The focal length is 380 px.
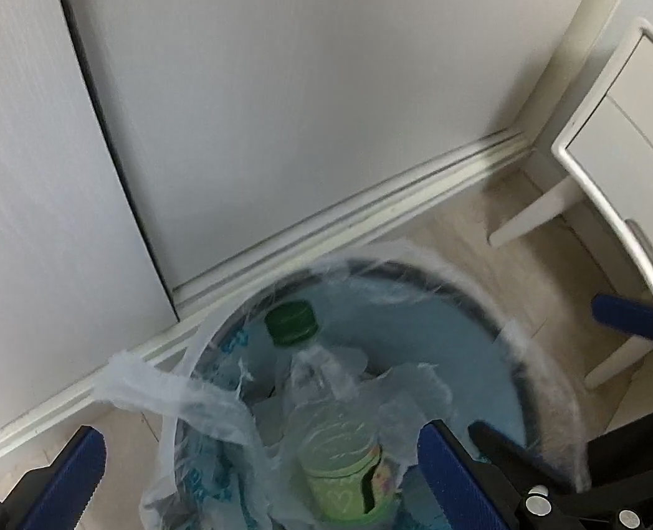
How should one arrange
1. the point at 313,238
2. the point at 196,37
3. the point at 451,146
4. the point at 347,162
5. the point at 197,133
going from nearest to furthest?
the point at 196,37
the point at 197,133
the point at 347,162
the point at 313,238
the point at 451,146

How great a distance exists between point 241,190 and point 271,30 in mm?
163

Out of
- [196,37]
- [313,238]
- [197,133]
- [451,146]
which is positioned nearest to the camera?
[196,37]

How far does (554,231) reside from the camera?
0.813 metres

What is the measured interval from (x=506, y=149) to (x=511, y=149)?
0.065 feet

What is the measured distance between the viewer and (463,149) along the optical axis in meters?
0.692

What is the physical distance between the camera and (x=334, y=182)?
0.473 meters

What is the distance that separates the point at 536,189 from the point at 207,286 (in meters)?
0.837

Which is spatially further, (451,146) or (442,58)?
(451,146)

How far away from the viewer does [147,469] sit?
0.422m

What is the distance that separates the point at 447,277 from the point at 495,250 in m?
0.525

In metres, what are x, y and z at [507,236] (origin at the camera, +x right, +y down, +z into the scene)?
(0.364, -0.067, 0.716)

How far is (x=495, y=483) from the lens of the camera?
7.3 centimetres

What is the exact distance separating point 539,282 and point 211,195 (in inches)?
26.53

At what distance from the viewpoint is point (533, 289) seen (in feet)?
2.304

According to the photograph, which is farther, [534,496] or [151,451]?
[151,451]

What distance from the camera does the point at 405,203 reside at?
612mm

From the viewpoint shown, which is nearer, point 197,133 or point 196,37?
point 196,37

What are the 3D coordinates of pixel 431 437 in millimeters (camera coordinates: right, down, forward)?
(31, 46, 98)

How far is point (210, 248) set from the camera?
1.310ft

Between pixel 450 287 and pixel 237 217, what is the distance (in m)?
0.223

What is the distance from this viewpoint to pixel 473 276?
678 mm

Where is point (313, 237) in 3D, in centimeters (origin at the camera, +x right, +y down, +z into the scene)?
(-1.7, -3.7, 52.7)
